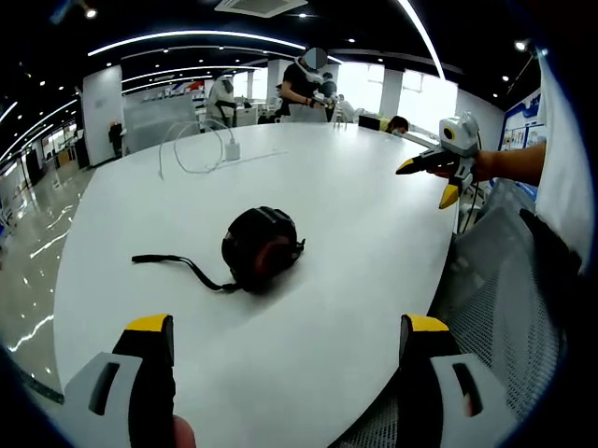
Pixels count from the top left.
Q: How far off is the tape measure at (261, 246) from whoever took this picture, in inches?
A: Roughly 7.4 in.
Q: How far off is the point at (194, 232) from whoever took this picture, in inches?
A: Roughly 11.8 in.
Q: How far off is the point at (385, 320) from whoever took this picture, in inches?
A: Roughly 7.9 in.
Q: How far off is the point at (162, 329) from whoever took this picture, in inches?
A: Roughly 2.8 in.
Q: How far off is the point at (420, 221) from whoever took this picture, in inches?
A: Roughly 15.0 in.
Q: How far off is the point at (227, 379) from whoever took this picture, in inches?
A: Roughly 5.5 in.
